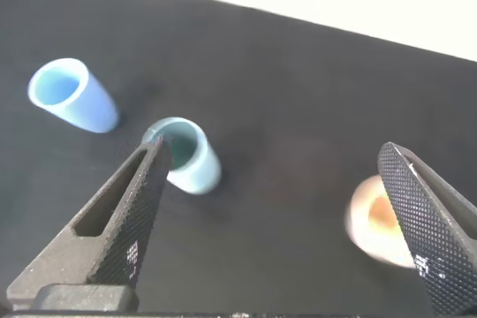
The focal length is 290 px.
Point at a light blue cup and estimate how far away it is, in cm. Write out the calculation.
Pixel: (80, 109)
Opposite edges: (64, 120), (89, 71)
Size in pixels = √((89 − 64)² + (120 − 71)²) = 55 px
True size ≈ 7.6 cm
Distance from the camera = focal length × true size ÷ size in pixels = 290 × 7.6 ÷ 55 = 40.1 cm
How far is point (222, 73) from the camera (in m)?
0.47
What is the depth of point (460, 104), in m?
0.42
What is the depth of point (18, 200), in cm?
43.6
